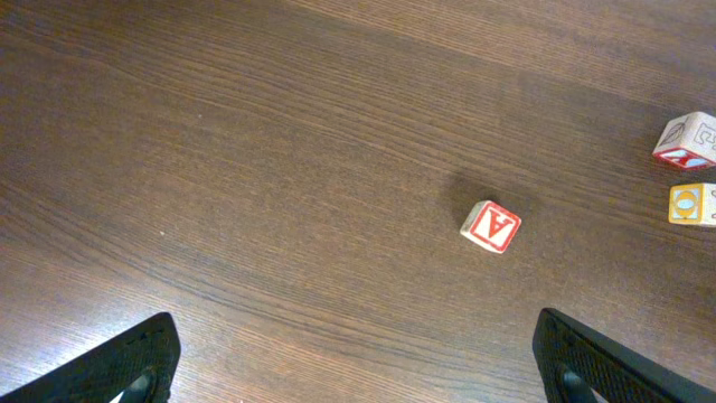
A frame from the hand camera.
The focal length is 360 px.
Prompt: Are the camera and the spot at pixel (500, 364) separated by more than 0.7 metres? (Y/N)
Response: N

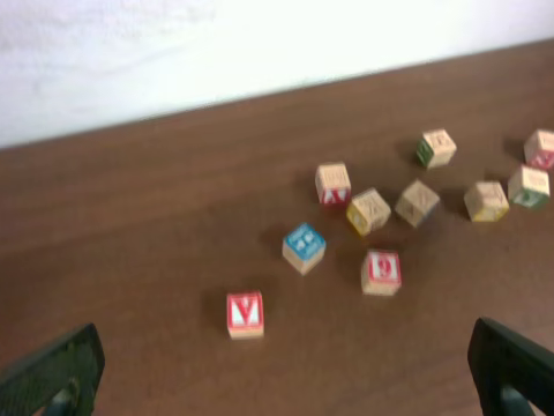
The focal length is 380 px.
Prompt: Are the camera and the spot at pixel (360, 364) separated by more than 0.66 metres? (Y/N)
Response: N

